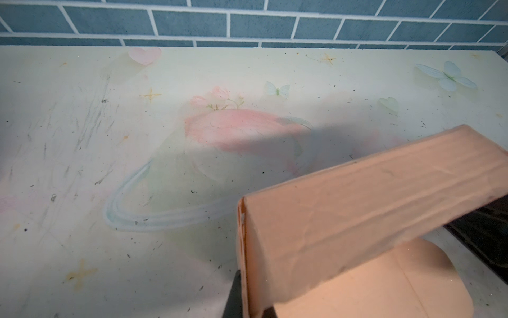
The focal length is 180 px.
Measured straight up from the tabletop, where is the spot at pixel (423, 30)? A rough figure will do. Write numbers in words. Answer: Three centimetres
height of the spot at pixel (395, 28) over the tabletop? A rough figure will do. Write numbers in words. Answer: Three centimetres
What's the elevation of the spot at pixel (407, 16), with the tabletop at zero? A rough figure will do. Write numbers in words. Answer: Five centimetres
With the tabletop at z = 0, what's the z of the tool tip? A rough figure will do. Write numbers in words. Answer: Nine centimetres
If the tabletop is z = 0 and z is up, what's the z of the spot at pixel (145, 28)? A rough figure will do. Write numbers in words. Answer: Two centimetres
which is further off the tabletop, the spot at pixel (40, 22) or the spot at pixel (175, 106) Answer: The spot at pixel (40, 22)
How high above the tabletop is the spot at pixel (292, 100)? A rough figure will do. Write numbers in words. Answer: Zero centimetres
